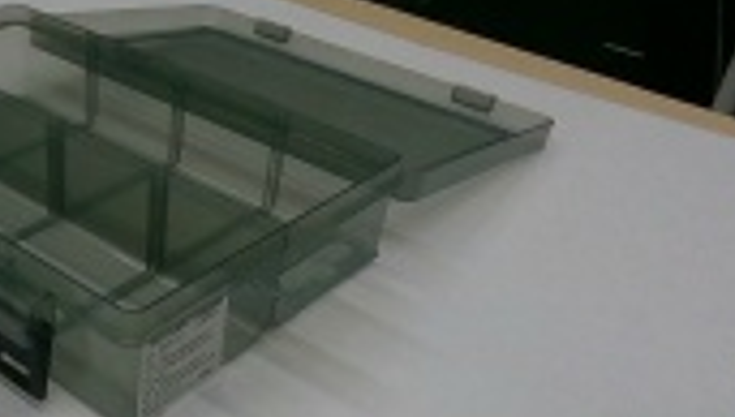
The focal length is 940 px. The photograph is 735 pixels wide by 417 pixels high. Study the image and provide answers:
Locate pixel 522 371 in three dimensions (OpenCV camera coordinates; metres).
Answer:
(0.046, 0.050, 0.295)

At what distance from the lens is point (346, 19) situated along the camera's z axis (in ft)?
1.825

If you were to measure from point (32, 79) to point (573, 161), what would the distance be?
23.9 cm

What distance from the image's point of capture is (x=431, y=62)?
51.4 cm

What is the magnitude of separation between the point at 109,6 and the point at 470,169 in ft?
0.807

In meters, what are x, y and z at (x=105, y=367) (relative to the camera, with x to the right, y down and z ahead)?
(-0.068, 0.041, 0.233)

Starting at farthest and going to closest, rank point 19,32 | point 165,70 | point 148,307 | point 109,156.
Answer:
point 19,32 → point 165,70 → point 109,156 → point 148,307

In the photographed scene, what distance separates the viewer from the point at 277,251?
261mm

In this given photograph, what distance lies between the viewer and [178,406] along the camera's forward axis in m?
0.252

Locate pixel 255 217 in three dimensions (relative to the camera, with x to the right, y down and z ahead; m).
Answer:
(-0.033, 0.003, 0.272)

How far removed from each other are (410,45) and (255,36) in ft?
0.292

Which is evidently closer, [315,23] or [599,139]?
[599,139]

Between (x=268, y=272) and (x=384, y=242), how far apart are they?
0.092m

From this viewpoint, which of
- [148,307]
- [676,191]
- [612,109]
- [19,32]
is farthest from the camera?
[612,109]

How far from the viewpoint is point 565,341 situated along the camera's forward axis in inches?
12.32

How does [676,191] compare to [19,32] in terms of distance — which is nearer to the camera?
[19,32]

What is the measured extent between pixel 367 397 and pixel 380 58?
10.87 inches

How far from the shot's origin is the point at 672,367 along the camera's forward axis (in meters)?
0.311

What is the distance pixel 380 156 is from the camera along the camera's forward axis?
0.324 metres

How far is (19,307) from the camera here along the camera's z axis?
0.230 m

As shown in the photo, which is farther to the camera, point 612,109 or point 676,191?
point 612,109

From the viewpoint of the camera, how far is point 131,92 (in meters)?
0.378

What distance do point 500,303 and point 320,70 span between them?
0.191 meters
